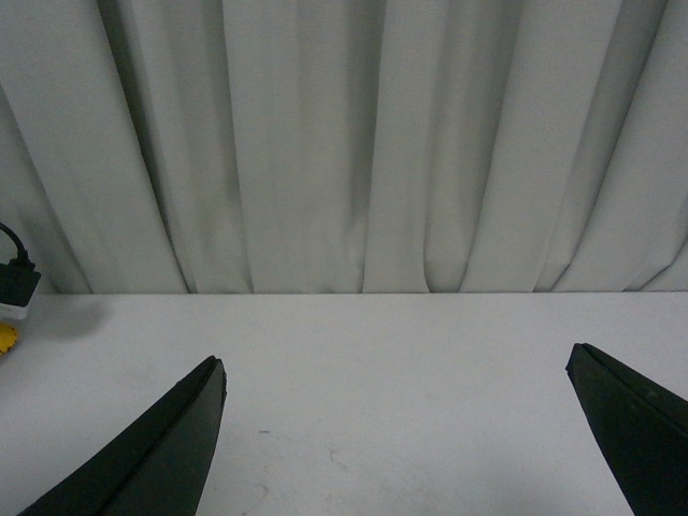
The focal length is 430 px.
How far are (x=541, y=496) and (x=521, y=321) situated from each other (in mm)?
227

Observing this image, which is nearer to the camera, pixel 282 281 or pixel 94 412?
pixel 94 412

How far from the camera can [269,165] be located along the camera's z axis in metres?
0.45

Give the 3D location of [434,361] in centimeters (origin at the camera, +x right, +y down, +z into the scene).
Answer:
(9.9, 10.8, 47.0)

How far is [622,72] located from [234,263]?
470mm

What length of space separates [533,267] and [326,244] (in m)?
0.26

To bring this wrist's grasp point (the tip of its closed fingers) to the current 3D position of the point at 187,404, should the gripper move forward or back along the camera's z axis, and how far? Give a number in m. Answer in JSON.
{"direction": "back", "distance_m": 0.020}

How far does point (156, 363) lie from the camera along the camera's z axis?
46.7cm

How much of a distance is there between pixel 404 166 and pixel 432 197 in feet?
0.20

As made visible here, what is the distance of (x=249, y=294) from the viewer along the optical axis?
576mm

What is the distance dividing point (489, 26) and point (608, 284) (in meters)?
0.37

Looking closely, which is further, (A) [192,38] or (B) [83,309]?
(B) [83,309]

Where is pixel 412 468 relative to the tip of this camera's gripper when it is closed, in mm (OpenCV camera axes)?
(50, 151, 261)

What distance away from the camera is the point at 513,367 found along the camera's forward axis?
18.19 inches

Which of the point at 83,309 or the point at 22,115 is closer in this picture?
the point at 22,115

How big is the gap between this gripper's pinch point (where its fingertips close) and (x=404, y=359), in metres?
0.39

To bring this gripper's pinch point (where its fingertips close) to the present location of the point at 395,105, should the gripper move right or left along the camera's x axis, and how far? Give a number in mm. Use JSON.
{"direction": "right", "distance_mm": 40}

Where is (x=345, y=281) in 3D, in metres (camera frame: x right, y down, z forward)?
(0.002, 0.024, 0.563)

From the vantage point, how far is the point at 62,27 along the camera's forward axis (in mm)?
378

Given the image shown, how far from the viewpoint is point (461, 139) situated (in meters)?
0.45

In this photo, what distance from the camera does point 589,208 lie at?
0.49 m

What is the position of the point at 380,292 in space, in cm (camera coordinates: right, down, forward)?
(4.8, 4.0, 57.4)

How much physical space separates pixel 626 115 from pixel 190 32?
17.15 inches

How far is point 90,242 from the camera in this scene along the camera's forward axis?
0.52 m

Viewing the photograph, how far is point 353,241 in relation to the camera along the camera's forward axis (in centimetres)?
52.1
